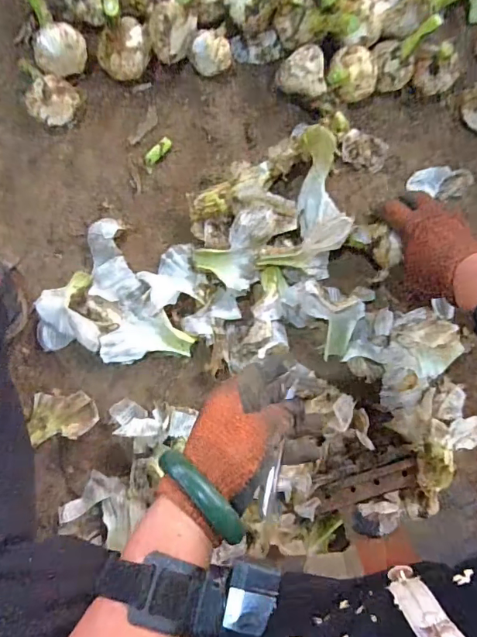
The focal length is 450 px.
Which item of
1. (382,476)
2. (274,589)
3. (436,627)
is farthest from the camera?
(382,476)

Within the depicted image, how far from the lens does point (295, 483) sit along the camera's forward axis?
515mm

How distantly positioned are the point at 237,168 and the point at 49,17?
0.836 ft

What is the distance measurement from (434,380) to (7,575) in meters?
0.48

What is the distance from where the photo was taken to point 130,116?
0.50m

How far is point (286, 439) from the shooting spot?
351mm

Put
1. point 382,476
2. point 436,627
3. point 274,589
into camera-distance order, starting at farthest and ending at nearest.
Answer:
1. point 382,476
2. point 274,589
3. point 436,627

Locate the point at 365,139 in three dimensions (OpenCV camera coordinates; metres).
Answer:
(0.142, -0.201, 0.503)

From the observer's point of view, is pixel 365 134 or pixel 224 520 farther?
pixel 365 134

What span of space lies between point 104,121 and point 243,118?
0.514ft

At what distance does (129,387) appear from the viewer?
1.786 feet

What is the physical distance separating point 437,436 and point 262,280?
26.0 cm

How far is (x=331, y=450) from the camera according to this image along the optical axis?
53.1 centimetres

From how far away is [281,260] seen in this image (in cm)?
49.1

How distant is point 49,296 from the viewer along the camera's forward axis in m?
0.51

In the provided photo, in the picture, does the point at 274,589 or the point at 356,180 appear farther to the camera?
the point at 356,180

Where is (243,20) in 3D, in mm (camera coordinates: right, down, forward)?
(5, -310, 467)

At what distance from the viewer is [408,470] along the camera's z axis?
0.52 m

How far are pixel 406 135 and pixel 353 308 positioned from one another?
0.677 feet

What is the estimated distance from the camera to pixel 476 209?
52.2 centimetres

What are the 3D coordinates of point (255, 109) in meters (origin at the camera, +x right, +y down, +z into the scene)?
(0.019, -0.235, 0.505)

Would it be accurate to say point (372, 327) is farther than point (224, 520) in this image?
Yes

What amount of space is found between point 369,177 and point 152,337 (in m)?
0.31
